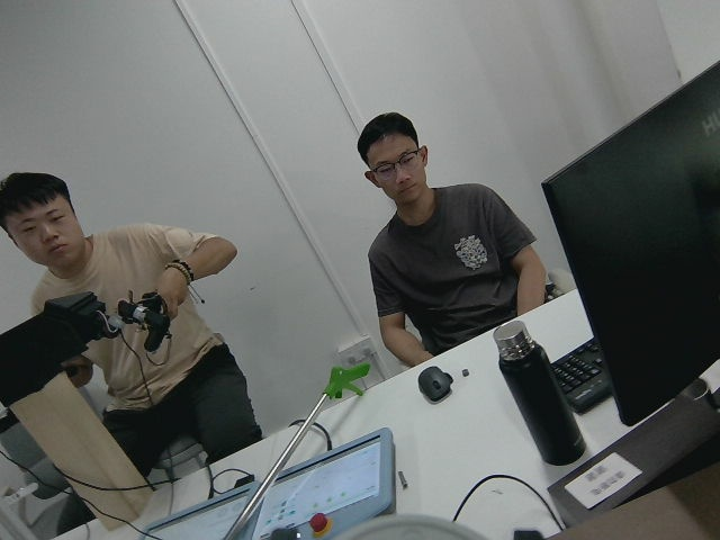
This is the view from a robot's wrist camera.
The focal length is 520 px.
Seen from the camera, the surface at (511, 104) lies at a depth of 2.29 m.
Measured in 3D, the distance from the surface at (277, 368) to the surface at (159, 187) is 1.02 m.
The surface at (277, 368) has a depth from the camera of 2.59 m.
